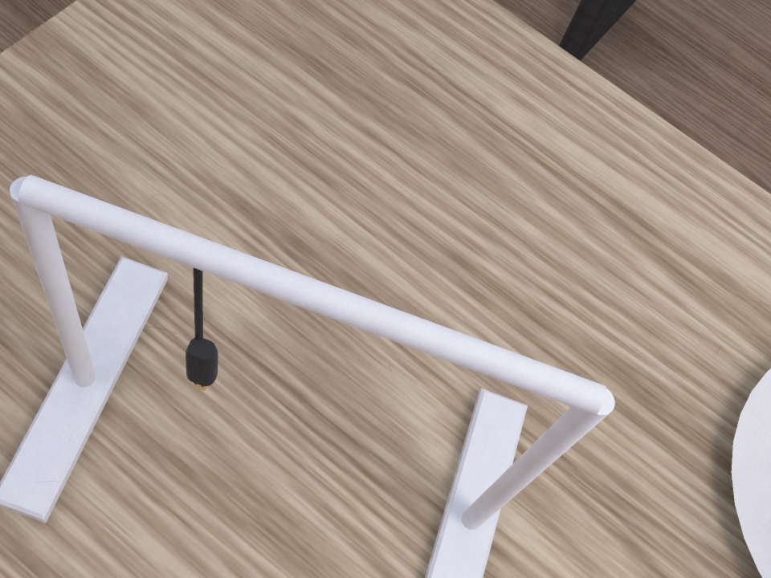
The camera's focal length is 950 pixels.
Input: Which is closest to the camera between pixel 91,334 and the plug seen at 201,363?
Output: The plug seen at 201,363.
Input: camera to pixel 192,362 distance pls
[mm]
Output: About 435 millimeters.
Input: which is deeper pixel 531,114 or pixel 75,199
Output: Pixel 531,114.
